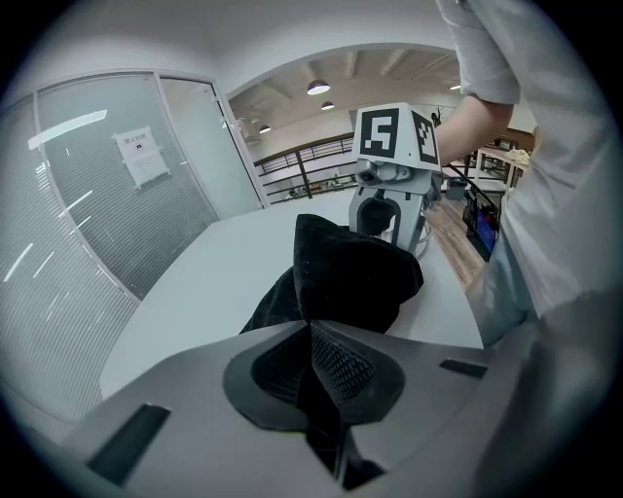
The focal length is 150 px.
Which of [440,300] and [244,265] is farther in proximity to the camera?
[244,265]

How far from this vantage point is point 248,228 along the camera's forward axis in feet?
1.827

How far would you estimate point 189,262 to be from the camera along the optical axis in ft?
1.639

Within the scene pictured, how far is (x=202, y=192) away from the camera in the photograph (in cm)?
119.7

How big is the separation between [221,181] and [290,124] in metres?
3.831

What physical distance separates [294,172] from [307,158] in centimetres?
32.7

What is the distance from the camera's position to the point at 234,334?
225 mm

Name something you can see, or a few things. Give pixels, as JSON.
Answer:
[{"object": "black bag", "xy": [356, 273]}]

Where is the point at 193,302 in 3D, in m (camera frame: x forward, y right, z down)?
(0.314, -0.303, 0.139)

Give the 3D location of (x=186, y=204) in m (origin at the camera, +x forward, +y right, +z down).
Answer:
(1.035, -1.068, -0.394)

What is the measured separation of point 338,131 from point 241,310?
516.9 centimetres

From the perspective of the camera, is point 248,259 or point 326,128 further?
point 326,128

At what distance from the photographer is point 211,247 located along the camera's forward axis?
0.531 m

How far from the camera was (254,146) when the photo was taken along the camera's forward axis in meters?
3.939

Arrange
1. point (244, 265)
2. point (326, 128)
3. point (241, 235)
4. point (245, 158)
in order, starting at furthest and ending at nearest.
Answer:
point (326, 128), point (245, 158), point (241, 235), point (244, 265)

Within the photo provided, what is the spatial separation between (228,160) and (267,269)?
6.325 feet

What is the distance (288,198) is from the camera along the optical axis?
100.55 inches

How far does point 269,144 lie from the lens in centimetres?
395.5
